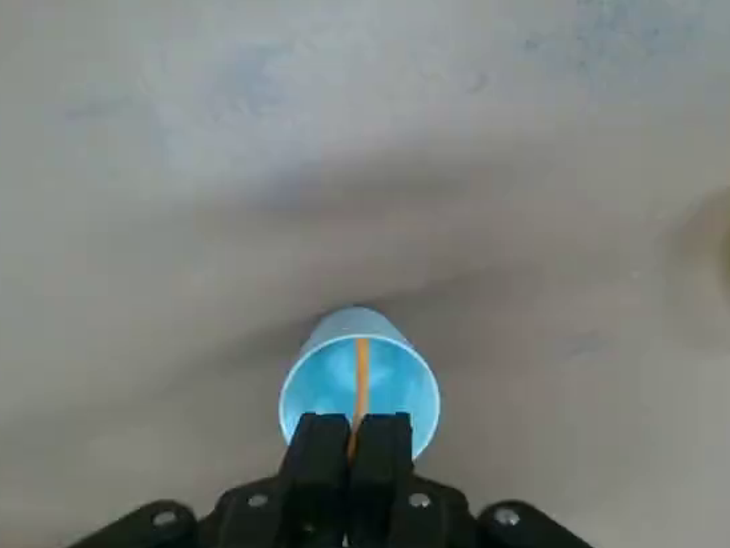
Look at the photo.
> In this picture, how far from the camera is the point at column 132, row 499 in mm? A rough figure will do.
343 mm.
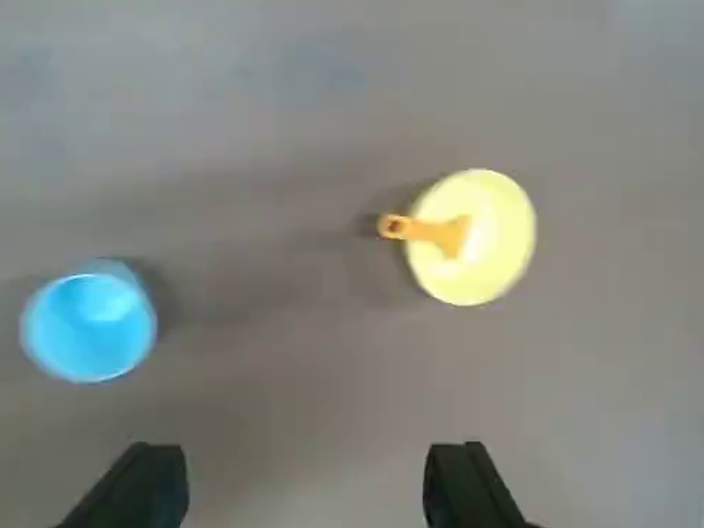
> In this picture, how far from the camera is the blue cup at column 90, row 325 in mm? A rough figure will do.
434 mm.
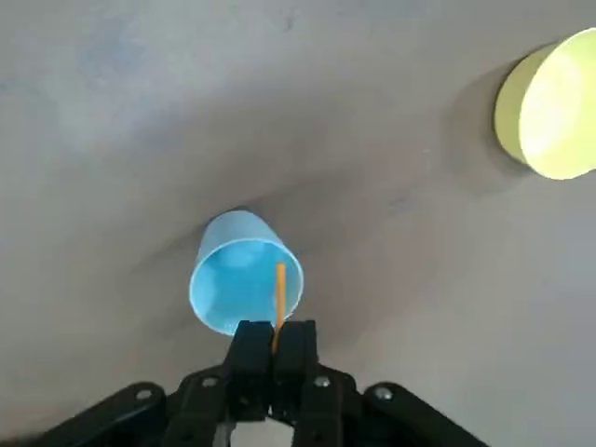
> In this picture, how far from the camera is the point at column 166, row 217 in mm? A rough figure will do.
293 mm.
